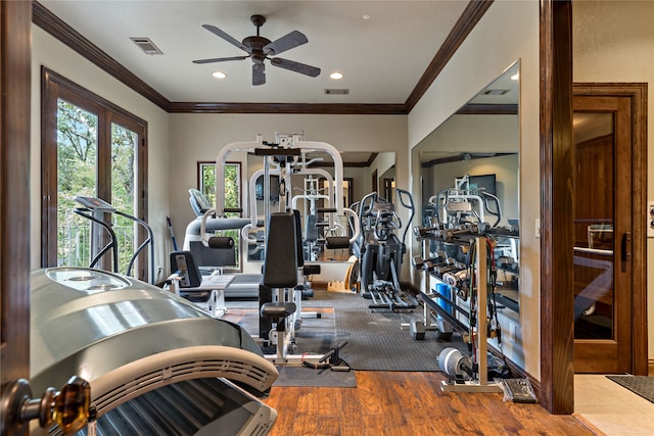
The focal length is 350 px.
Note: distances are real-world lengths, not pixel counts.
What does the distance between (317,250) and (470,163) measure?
2987mm

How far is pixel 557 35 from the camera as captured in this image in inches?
79.0

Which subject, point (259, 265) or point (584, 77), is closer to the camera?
point (584, 77)

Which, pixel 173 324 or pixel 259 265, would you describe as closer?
pixel 173 324

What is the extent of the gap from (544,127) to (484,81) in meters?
0.99

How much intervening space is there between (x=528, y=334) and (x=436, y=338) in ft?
3.74

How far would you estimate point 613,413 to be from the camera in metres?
2.04

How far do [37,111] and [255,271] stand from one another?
3493 millimetres

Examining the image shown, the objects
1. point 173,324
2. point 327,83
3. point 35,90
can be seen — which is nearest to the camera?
point 173,324

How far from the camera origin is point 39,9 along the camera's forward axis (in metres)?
2.97

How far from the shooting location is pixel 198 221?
14.9 ft

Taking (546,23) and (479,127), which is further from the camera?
(479,127)

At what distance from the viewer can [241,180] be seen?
5.66 m

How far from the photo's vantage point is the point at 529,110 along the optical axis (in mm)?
2250

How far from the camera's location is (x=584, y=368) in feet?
8.46

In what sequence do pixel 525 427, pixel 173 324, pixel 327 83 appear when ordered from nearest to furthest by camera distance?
pixel 173 324, pixel 525 427, pixel 327 83

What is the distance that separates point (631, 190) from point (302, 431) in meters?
2.77

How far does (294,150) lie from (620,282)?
262cm

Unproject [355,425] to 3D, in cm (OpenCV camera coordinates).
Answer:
(15, 114, 191)

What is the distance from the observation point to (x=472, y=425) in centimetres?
191

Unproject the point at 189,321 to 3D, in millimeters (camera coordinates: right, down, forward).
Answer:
(-269, 202, 680)

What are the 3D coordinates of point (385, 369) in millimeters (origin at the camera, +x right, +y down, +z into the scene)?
(441, 1135, 2611)

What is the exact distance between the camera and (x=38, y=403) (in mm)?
409
